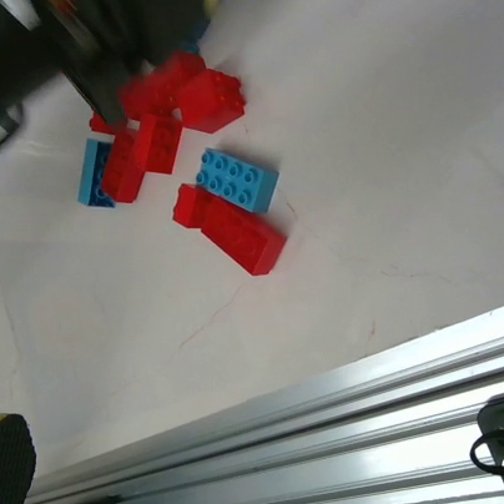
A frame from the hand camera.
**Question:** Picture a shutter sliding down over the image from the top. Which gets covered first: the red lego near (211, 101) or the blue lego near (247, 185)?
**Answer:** the red lego

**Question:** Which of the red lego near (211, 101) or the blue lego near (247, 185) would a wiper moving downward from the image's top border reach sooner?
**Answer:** the red lego

